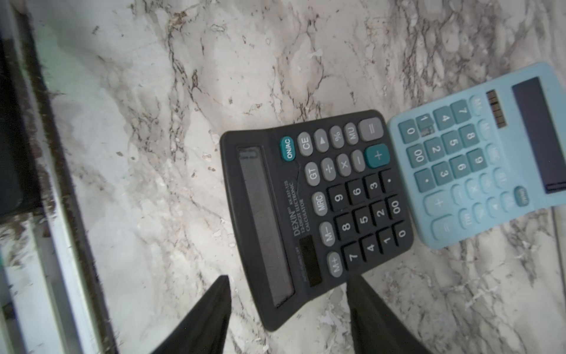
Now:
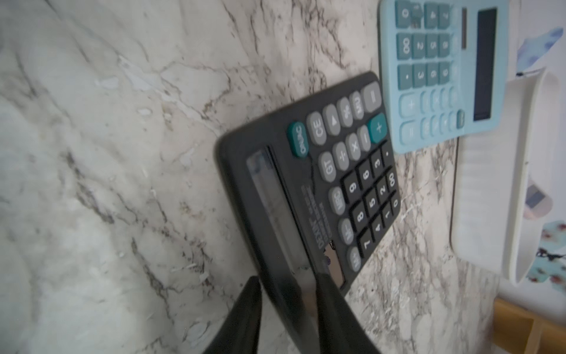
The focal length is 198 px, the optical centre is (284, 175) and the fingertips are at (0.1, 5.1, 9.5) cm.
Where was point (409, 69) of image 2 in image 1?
[429, 171]
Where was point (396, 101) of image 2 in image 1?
[420, 202]
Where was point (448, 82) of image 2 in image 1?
[487, 166]
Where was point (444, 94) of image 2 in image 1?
[484, 179]
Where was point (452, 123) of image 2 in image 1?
[509, 203]
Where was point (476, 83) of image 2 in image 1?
[535, 156]
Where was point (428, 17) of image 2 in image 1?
[440, 121]
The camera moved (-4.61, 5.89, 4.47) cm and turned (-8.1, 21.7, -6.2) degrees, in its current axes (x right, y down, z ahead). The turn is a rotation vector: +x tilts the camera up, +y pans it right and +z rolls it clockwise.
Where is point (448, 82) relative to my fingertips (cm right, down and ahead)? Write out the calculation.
Match in image 1: (487, 166)
Lens distortion: small
With the camera's turn undone = (487, 166) rotated by (8.1, -21.7, 6.2) degrees = (374, 156)
Disparity in x = 374 - 448 = -74 px
Pixels from centre = 374 - 284 = 90 px
Depth = (focal length * move right - pixels from centre * move ahead) / disparity = (198 * (-4.61) - 90 * 4.47) / (-74) = (-912.78 - 402.3) / (-74) = -1315.08 / (-74) = 17.8 cm
Right of the camera ≈ 14.7 cm
Down from the camera ≈ -7.8 cm
From the fingertips = (right, down, depth) - fingertips = (14.7, -7.8, 17.8) - (0.1, 5.1, 9.5) = (14.6, -12.9, 8.3) cm
Would the fingertips close on that exact spot? no
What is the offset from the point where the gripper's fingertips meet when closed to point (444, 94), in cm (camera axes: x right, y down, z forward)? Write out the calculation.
Match in image 1: (484, 179)
Lens distortion: small
With the camera's turn undone = (484, 179) rotated by (8.1, -21.7, 6.2) degrees = (371, 166)
Disparity in x = 371 - 444 = -73 px
Pixels from centre = 371 - 284 = 87 px
Depth = (focal length * move right - pixels from centre * move ahead) / disparity = (198 * (-4.61) - 87 * 4.47) / (-73) = (-912.78 - 388.89) / (-73) = -1301.67 / (-73) = 17.8 cm
Right of the camera ≈ 14.4 cm
Down from the camera ≈ -6.8 cm
From the fingertips = (right, down, depth) - fingertips = (14.4, -6.8, 17.8) - (0.1, 5.1, 9.5) = (14.3, -11.9, 8.3) cm
Would the fingertips close on that exact spot? no
